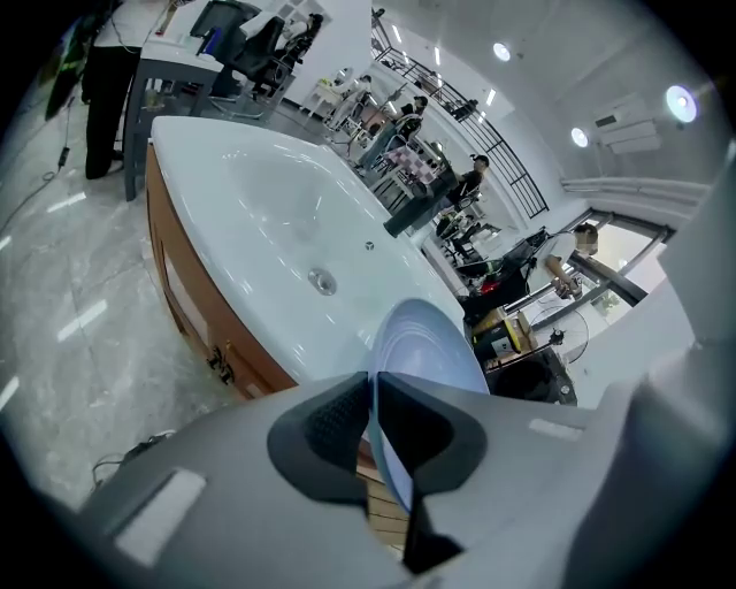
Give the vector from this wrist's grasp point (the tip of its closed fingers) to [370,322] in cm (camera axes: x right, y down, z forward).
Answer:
(-0.7, 0.9, 22.1)

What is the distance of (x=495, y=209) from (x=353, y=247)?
560.2cm

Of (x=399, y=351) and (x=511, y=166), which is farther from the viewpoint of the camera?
(x=511, y=166)

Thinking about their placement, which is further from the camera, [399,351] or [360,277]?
[360,277]

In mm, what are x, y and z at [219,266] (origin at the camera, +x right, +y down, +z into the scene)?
(-103, -16, 96)

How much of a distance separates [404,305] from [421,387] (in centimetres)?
9.2

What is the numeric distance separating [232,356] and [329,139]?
338.5cm

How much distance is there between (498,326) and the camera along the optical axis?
1.857 m

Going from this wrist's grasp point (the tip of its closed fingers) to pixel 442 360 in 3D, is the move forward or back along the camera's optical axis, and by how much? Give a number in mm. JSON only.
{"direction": "forward", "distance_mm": 101}

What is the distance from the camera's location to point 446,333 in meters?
0.216

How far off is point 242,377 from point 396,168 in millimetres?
1952

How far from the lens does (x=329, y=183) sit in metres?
0.321

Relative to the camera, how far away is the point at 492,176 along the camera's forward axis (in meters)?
3.671

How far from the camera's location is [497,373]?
137.2 centimetres

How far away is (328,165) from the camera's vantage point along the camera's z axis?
0.341 m

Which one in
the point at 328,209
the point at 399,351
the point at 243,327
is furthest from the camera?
the point at 328,209

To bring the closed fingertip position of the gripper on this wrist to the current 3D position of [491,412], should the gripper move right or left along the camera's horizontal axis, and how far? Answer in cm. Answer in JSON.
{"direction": "right", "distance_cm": 4.0}

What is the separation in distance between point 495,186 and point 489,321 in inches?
163.03

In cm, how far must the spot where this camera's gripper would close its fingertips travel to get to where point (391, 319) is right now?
5.2

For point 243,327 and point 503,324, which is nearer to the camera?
point 243,327

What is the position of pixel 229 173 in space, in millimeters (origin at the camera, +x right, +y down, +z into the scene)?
(-160, -133, 143)

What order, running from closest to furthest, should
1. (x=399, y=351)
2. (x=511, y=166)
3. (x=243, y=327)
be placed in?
(x=243, y=327) → (x=399, y=351) → (x=511, y=166)

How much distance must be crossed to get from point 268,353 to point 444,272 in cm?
316.2

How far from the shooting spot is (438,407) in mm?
64

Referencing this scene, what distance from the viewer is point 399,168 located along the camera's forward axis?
4.980 feet

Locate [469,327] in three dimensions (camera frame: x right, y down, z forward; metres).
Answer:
(1.378, 0.517, 2.198)

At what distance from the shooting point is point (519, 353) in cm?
165.5
